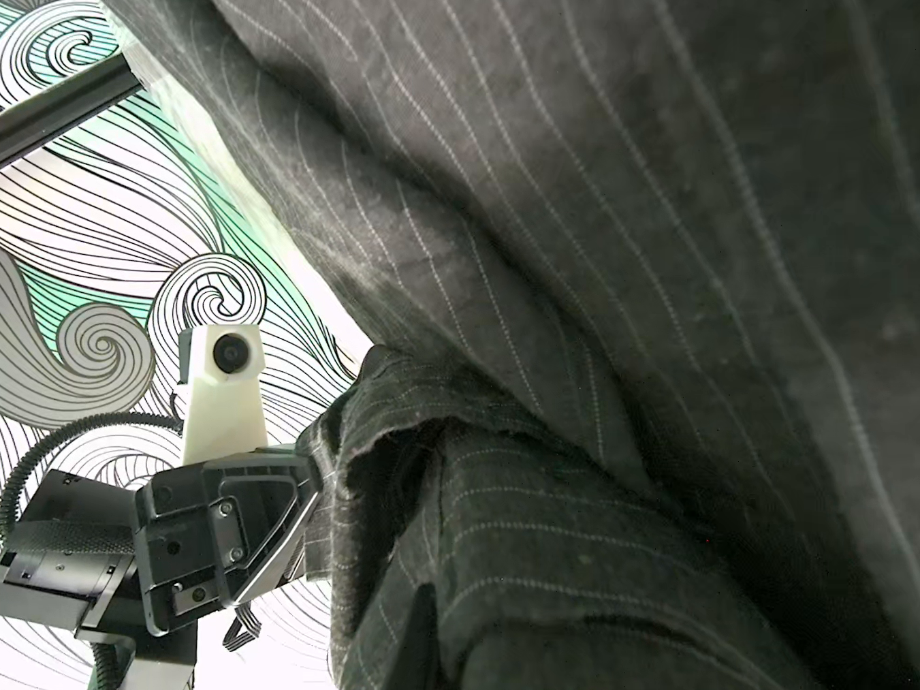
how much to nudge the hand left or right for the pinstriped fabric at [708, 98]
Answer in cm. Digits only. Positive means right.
+3.2

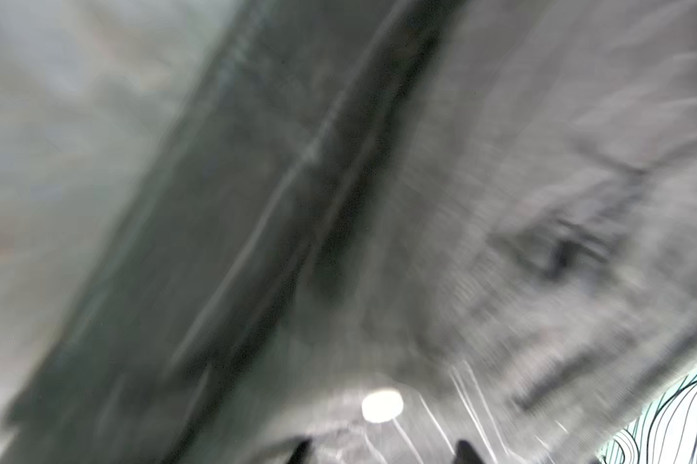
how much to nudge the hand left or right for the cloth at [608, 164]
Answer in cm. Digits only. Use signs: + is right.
+4.8

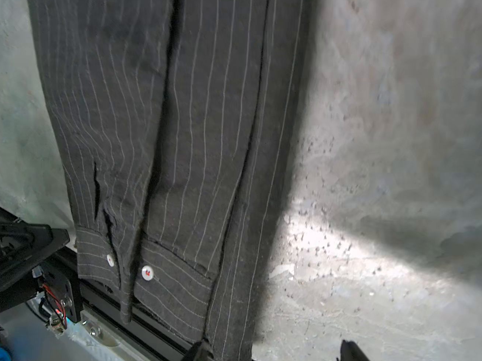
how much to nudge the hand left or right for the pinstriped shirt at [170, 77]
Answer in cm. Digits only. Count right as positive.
-6.0

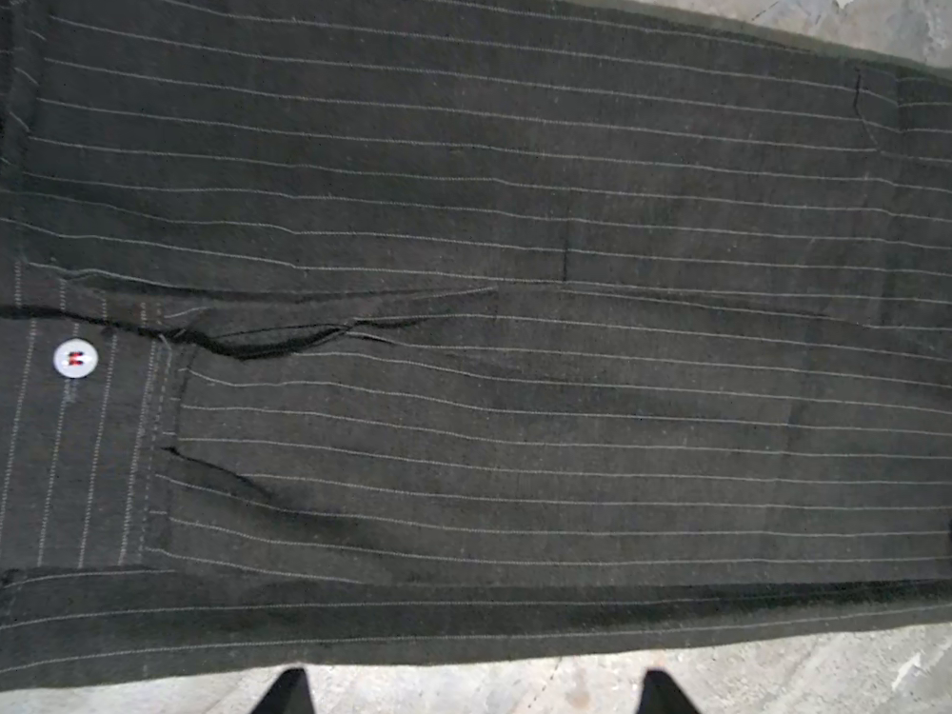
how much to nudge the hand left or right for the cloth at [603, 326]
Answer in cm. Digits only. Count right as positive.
+5.6

